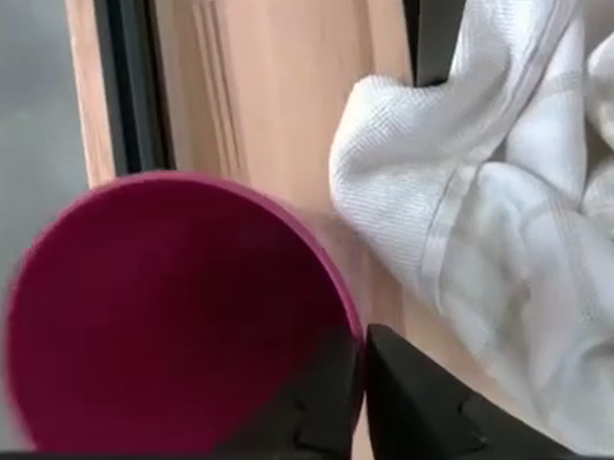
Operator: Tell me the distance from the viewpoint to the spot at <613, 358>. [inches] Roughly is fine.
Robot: 6
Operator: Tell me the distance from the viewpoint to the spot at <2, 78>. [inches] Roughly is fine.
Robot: 50
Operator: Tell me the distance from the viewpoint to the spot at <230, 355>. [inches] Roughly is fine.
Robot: 6
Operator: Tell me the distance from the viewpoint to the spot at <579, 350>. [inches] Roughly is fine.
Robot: 6
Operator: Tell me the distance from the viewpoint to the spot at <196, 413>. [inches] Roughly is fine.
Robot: 5
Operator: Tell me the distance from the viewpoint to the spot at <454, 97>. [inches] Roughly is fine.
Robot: 8
